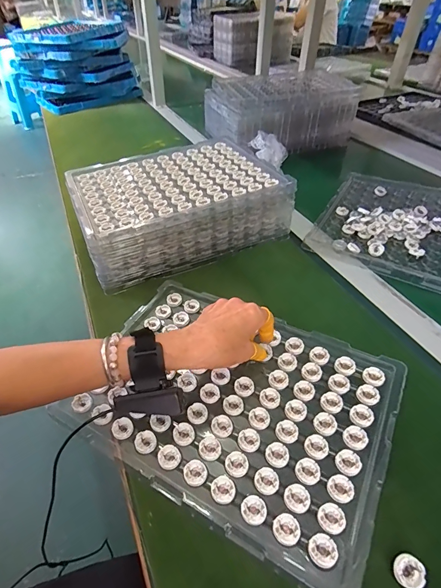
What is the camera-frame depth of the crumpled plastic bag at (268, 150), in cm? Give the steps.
Opposite edges: (252, 138), (286, 158)
Real size across the line of sight: about 9.7 cm
Size in pixels = sqrt((286 - 252)^2 + (158 - 138)^2) = 39 px
Focal length: about 340 px
Distance from the camera = focal length * real size / size in pixels = 340 * 9.7 / 39 = 84.6 cm
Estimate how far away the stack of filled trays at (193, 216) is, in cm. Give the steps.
Opposite edges: (86, 248), (295, 180)
Real size across the line of sight: about 40.7 cm
Size in pixels = sqrt((295 - 86)^2 + (248 - 180)^2) = 220 px
Distance from the camera = focal length * real size / size in pixels = 340 * 40.7 / 220 = 62.9 cm
